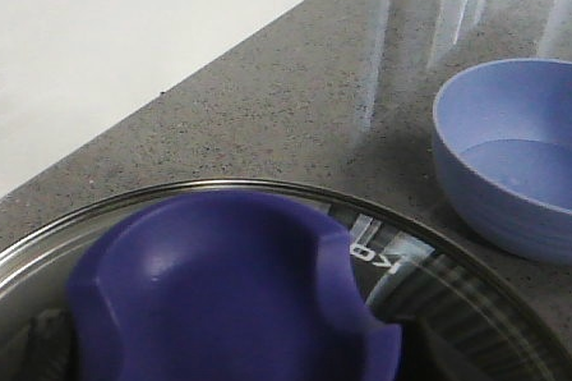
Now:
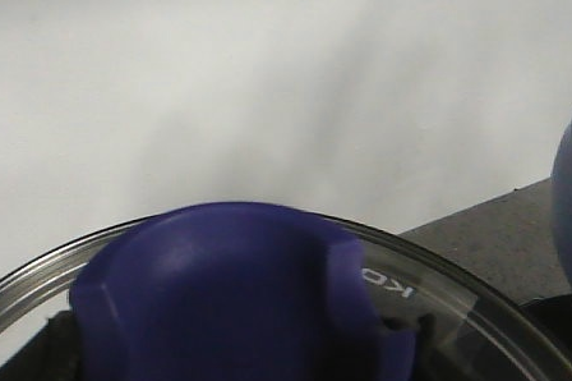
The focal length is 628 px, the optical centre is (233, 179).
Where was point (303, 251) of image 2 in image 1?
moved
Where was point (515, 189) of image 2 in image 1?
[161, 93]
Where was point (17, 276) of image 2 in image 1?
moved
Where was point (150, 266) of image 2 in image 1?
moved
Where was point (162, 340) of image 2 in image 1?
moved
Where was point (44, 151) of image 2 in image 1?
out of view
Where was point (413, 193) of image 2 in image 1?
[22, 128]
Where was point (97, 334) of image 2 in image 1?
on the gripper
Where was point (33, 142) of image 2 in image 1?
out of view
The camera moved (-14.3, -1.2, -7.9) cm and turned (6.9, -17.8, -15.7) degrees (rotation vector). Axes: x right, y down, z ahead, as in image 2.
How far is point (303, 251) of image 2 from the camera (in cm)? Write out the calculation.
Same point in image 1: it moved, so can't triangulate
Depth ≈ 10.9 cm
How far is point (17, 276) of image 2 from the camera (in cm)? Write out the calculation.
Same point in image 1: it moved, so can't triangulate
Depth ≈ 16.1 cm
